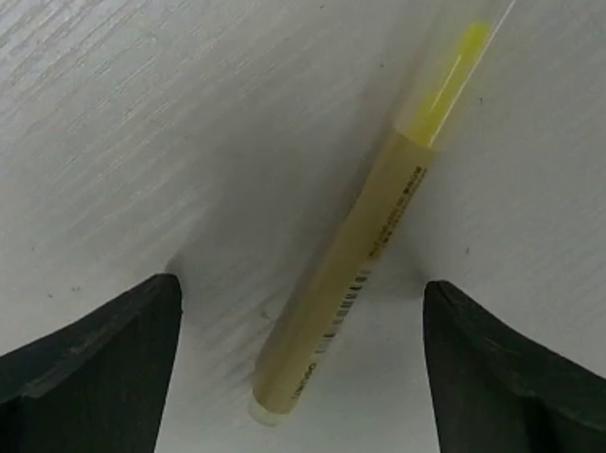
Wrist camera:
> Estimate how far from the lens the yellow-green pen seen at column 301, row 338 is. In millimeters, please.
150 millimeters
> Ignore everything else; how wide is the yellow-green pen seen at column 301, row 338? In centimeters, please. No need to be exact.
1 centimeter
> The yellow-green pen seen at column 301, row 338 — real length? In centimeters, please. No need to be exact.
11 centimeters
